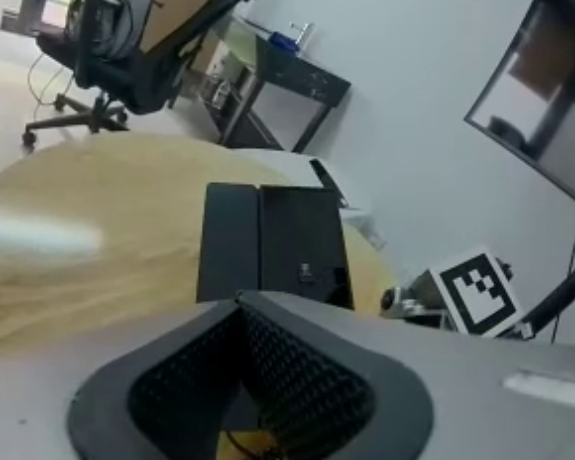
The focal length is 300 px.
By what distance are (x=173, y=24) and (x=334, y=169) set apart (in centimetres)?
153.0

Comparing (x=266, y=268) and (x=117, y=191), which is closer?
(x=266, y=268)

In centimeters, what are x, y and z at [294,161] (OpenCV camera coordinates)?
(3.1, -26.5, 116.4)

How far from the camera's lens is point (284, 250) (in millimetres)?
264

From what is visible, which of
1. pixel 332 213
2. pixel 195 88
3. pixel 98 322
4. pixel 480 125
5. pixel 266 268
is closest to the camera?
pixel 98 322

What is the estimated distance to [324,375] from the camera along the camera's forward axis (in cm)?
8.6

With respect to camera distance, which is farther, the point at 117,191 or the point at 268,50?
the point at 268,50

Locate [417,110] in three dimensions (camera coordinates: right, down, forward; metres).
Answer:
(0.510, -0.425, 1.054)

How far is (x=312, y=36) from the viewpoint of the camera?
142.1cm

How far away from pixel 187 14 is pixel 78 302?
2.108 m

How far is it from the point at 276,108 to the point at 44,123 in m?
1.211

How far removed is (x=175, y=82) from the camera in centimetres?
104.0

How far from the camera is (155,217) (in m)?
0.303

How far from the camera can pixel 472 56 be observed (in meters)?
0.870

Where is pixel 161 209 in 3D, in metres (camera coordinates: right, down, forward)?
(-0.139, -0.018, 0.316)

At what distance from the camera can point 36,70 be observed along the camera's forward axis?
4.049 feet

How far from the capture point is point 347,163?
4.297 feet

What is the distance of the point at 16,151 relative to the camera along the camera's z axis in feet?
2.908

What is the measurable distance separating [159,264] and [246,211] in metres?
0.097

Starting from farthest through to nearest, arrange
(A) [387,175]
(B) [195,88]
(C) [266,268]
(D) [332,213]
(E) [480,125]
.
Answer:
(B) [195,88] > (A) [387,175] > (E) [480,125] > (D) [332,213] > (C) [266,268]

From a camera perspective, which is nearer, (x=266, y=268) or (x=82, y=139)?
(x=266, y=268)

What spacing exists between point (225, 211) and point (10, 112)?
4.925ft

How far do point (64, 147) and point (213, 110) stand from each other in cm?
123.4
